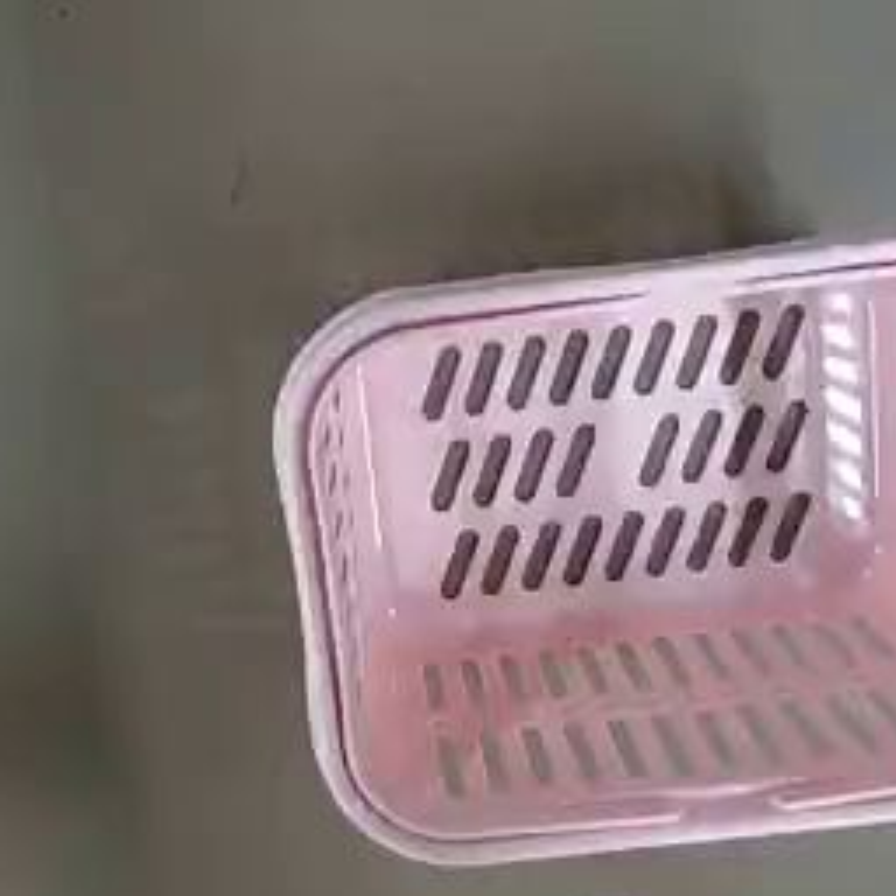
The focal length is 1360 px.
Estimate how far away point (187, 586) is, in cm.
61.0
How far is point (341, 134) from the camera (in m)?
0.561
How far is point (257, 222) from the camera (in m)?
0.571
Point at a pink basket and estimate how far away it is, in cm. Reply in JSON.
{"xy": [754, 544], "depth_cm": 59.3}
